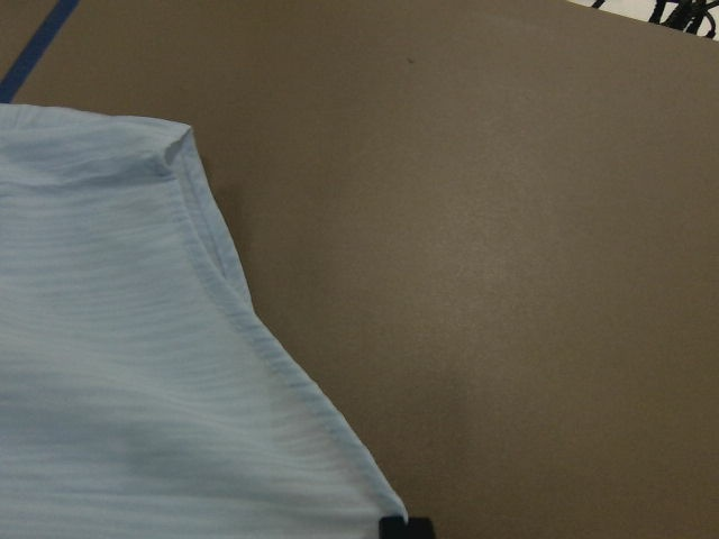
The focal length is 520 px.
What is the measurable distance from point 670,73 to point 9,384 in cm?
36.6

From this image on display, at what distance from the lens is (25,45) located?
10.30 inches

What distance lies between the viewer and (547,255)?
0.246 m

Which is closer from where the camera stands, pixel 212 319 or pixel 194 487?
pixel 194 487

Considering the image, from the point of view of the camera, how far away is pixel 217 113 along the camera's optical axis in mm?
257

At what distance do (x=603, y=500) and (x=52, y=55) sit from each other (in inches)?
12.76

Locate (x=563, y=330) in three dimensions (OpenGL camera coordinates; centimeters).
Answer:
(9.0, -2.8, -23.1)

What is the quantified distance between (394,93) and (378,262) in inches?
3.91

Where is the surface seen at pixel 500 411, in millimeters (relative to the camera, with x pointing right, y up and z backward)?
(57, -59, -212)

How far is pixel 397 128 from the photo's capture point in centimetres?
26.6

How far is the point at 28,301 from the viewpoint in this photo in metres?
0.207

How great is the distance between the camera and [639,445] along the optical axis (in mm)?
213

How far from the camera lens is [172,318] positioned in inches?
8.36

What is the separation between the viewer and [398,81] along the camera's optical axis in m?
0.279

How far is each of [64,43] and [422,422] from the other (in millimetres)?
256

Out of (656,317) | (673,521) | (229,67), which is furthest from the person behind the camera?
(229,67)

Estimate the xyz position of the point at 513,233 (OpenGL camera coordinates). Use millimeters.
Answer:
(73, 17, -249)

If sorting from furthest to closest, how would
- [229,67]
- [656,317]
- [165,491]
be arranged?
[229,67], [656,317], [165,491]

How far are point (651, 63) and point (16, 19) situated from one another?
352 millimetres

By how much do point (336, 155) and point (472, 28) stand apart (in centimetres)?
12.2

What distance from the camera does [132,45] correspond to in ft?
0.882

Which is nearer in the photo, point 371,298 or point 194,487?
point 194,487

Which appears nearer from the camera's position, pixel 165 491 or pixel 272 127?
pixel 165 491
